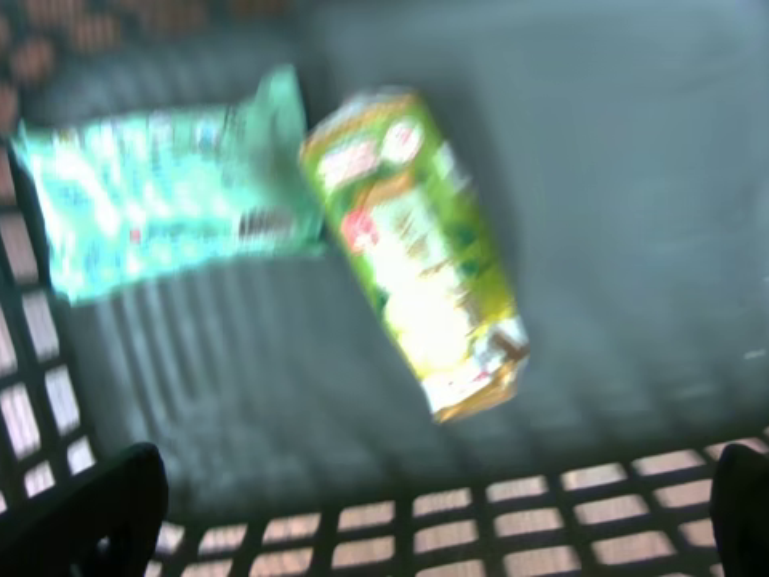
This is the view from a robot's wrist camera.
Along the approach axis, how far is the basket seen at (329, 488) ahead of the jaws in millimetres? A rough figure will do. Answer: 123
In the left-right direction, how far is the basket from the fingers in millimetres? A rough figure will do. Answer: 51 left
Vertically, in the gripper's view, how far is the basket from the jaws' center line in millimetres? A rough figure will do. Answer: 135 down
